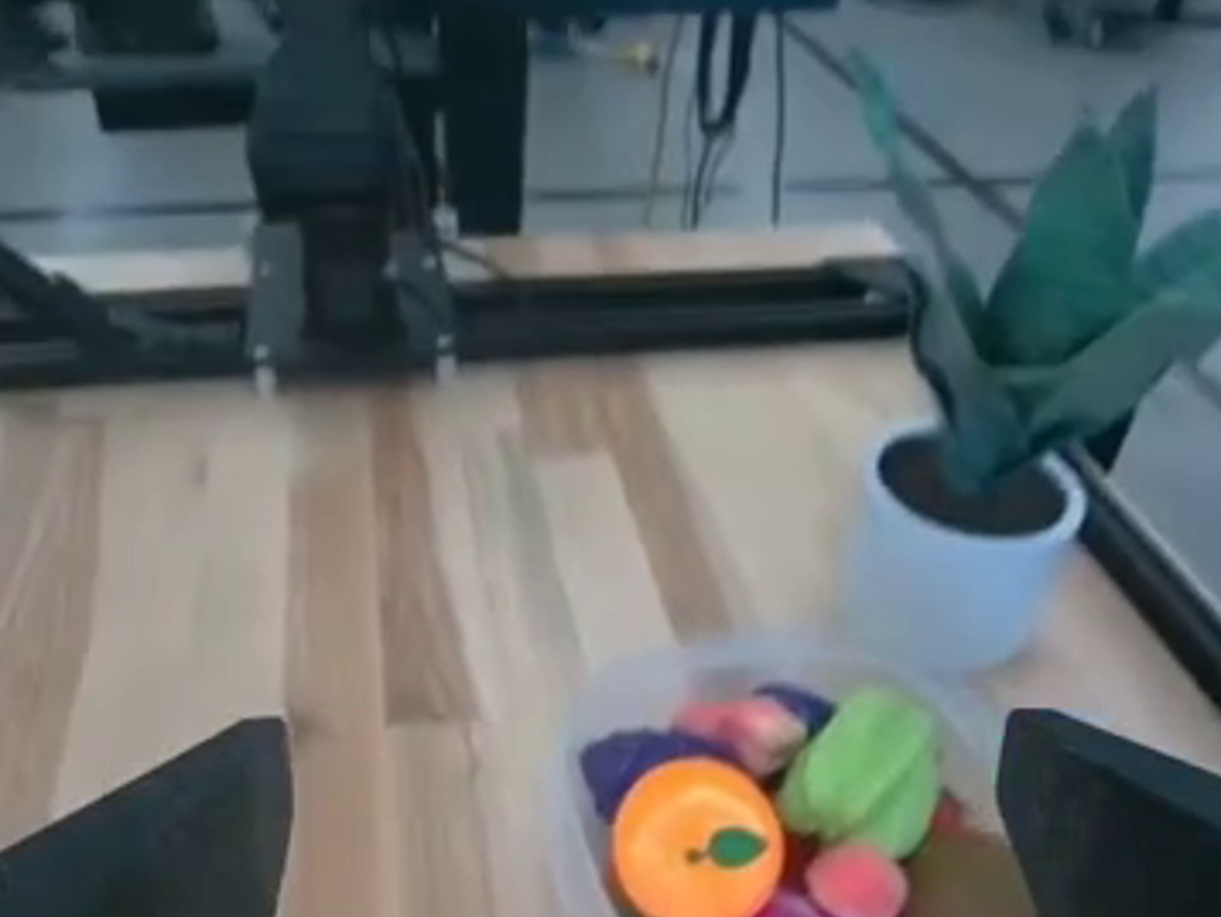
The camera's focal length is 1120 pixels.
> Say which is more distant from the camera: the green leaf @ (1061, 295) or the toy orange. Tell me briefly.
The green leaf, it's more distant.
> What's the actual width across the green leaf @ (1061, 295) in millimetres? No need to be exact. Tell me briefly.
I'd put it at 40 mm.
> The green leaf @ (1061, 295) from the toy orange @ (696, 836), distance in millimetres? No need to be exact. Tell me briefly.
My estimate is 234 mm.
